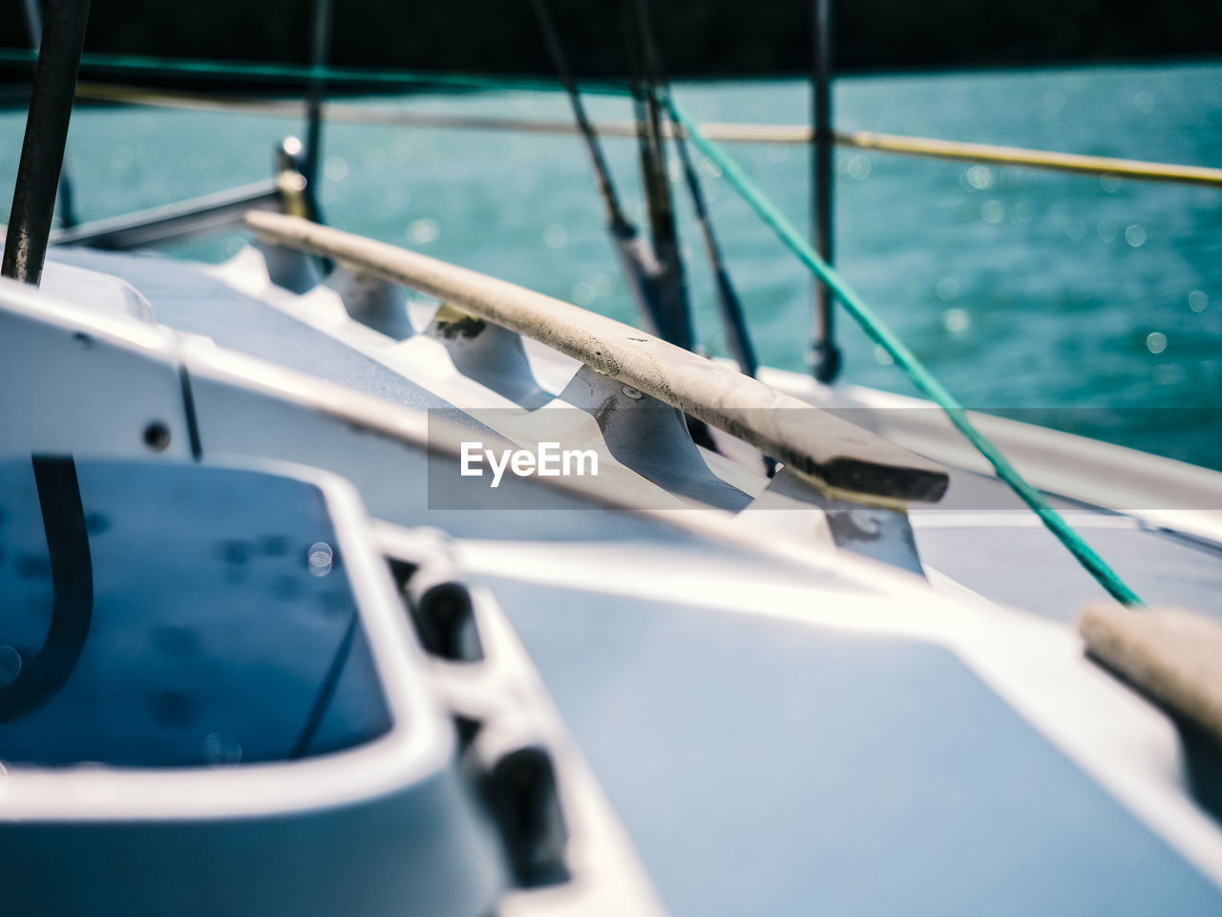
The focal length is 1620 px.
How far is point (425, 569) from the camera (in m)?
1.315
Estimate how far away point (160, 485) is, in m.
1.413
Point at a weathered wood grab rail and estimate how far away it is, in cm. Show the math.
Location: (637, 363)
Edges: (256, 212), (945, 490)
Span in the image = sqrt((945 - 256)^2 + (490 - 212)^2) = 743 px
Real span ≈ 75.0 cm
Distance = focal length * real span / span in the image = 1620 * 75.0 / 743 = 163.5 cm
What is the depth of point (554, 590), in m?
1.424
